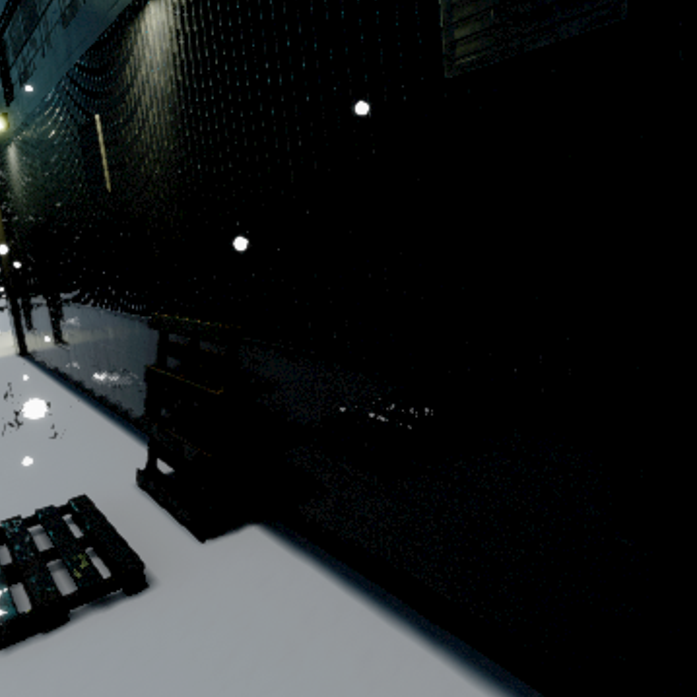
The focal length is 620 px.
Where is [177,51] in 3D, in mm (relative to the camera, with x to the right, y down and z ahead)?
(-1598, -2804, 5708)

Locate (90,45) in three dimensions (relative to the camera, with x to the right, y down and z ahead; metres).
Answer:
(-3.26, -3.86, 7.74)

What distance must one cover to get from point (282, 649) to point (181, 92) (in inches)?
190

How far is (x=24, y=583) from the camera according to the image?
214 inches

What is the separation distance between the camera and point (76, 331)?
37.8 ft

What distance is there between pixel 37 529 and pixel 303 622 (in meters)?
3.43

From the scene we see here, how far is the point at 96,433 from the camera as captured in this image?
9.39 meters

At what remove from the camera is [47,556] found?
18.2 feet

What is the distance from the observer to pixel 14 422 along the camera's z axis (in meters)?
10.5

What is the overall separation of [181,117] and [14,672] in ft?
15.4

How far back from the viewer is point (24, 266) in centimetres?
1476

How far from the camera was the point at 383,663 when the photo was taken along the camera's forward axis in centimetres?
397

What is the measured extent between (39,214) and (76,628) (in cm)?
974

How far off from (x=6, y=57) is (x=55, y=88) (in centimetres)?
453

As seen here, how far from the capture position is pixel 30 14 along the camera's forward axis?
34.4ft

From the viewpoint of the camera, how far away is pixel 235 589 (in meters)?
4.98

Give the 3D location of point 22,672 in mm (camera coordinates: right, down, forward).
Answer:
(-2150, 2125, 4335)
